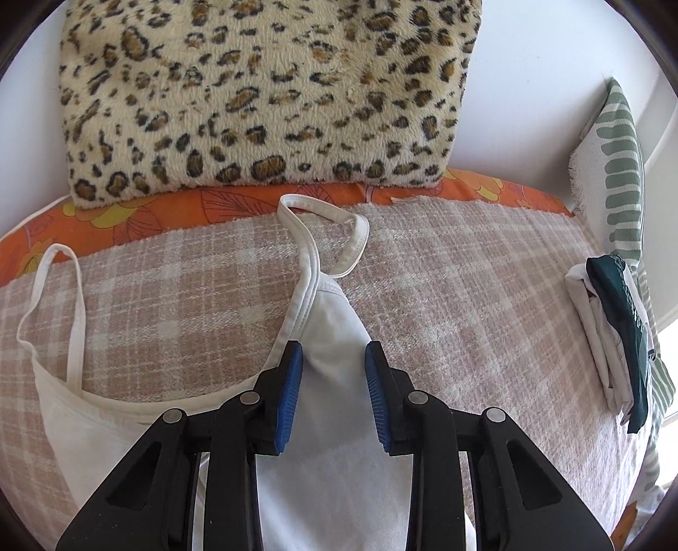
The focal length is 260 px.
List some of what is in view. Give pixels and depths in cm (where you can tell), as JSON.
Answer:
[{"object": "green-striped pillow", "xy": [618, 169]}, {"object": "looped strap", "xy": [323, 211], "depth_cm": 18.1}, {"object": "orange floral sheet", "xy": [169, 211], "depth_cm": 16.1}, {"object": "leopard cushion", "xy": [263, 93], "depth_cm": 14.4}, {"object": "plaid bed cover", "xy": [466, 296], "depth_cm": 17.2}]

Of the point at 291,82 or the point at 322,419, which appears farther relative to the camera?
the point at 291,82

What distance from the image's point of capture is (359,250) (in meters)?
0.171

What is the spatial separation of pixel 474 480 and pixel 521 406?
126mm

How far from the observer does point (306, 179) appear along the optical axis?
198 mm

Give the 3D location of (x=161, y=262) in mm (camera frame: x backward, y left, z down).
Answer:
(-137, 108, -11)

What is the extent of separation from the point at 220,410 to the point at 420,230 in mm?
185

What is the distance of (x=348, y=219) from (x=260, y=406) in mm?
142

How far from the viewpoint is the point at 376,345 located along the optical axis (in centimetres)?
11.0

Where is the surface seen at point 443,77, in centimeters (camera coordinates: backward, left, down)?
(-15.4, -9.2, -17.0)

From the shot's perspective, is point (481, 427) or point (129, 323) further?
point (129, 323)

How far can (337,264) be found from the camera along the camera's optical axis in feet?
0.533

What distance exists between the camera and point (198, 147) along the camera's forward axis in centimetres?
15.2

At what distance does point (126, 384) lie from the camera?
9.6 cm

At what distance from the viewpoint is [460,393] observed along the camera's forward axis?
5.20 inches

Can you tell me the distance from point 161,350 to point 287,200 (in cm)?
12.7

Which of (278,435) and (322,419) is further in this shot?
(322,419)

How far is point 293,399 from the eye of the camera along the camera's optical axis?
91mm
